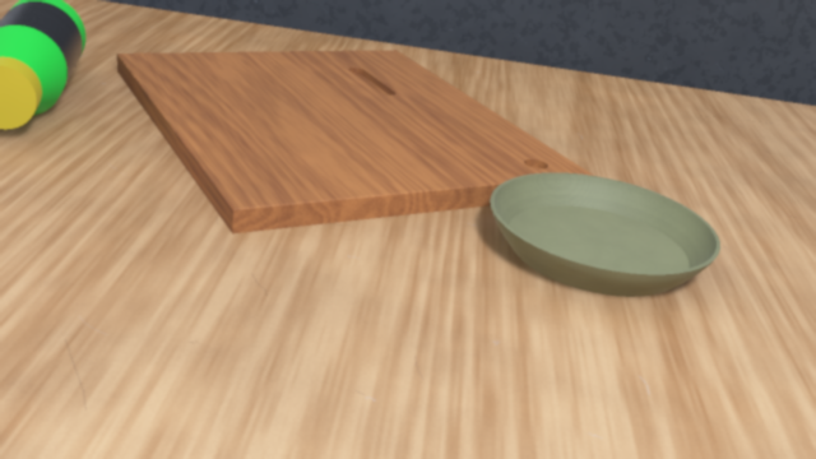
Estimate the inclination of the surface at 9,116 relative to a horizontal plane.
90°.

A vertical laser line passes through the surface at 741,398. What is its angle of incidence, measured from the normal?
0°.

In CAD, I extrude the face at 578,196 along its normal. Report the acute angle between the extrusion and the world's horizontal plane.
37°.

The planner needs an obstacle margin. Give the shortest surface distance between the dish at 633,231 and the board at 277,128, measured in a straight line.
0.7 cm.

